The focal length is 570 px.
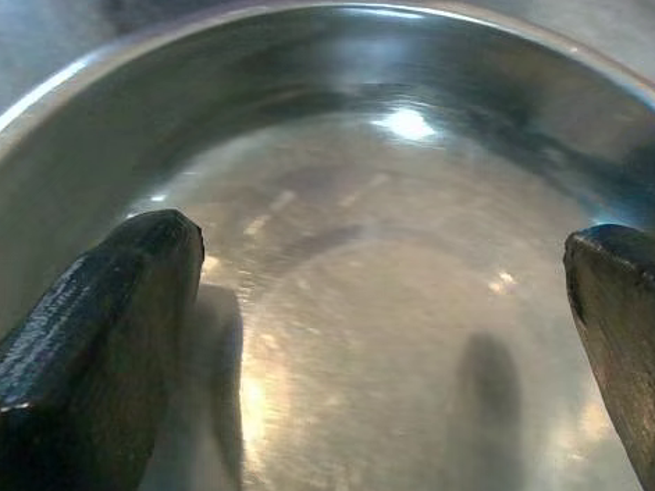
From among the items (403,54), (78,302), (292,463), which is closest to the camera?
(78,302)

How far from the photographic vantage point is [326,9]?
12.1cm

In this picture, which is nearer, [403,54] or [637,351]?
[637,351]

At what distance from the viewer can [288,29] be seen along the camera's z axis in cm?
12.3

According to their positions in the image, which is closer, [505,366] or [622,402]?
[622,402]

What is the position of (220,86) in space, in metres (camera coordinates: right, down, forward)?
(-0.024, -0.036, 0.126)

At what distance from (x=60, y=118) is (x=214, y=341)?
53mm

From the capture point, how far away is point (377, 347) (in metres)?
0.119

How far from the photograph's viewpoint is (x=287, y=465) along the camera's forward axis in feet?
0.355

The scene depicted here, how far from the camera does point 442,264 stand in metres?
0.129

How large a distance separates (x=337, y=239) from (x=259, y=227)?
0.018m

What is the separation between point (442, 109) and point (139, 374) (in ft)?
0.324

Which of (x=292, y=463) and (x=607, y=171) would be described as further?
(x=607, y=171)

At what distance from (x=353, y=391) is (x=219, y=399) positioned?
27mm

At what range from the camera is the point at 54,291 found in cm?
7.0

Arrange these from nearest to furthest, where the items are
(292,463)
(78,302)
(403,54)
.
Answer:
(78,302), (292,463), (403,54)

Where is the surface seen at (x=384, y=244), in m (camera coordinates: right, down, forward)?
(0.013, -0.001, 0.129)

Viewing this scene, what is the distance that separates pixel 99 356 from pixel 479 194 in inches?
3.84

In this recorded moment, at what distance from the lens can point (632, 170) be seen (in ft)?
0.418

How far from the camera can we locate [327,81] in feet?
0.442

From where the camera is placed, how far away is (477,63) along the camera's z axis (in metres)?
0.130

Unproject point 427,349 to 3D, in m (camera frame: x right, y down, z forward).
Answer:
(0.021, 0.022, 0.120)

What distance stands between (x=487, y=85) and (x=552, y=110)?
0.055ft
